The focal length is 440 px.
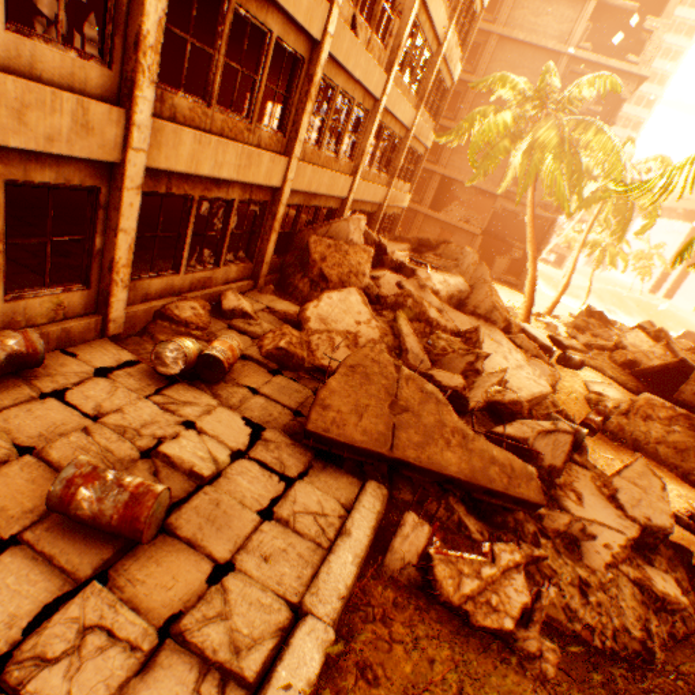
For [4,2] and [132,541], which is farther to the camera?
[4,2]

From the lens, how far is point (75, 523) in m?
3.95

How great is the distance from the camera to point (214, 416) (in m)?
6.37

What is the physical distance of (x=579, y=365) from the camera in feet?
54.0

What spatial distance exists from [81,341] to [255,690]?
18.9 ft

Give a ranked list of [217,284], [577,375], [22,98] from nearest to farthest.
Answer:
[22,98]
[217,284]
[577,375]

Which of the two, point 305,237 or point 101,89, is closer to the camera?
point 101,89

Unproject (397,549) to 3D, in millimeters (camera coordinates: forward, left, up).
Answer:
(5193, -597, -2488)

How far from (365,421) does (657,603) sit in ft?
18.6

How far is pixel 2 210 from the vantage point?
5.08 meters

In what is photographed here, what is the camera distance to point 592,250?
142ft

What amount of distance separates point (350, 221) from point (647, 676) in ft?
36.4

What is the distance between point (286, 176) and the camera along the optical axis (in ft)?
35.2

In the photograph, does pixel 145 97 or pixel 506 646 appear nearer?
pixel 506 646

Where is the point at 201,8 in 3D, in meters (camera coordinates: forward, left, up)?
(12.22, 3.98, 9.03)

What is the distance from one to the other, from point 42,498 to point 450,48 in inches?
851

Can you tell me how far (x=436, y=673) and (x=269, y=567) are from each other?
6.43 ft

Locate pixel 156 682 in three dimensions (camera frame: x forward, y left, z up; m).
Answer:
(3.07, 1.46, -2.55)

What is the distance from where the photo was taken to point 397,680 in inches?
156

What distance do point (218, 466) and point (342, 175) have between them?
11.2 metres

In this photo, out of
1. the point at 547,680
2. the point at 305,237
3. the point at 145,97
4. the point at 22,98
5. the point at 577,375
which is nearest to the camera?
the point at 547,680

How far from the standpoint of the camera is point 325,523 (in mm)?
5108

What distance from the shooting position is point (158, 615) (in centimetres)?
354
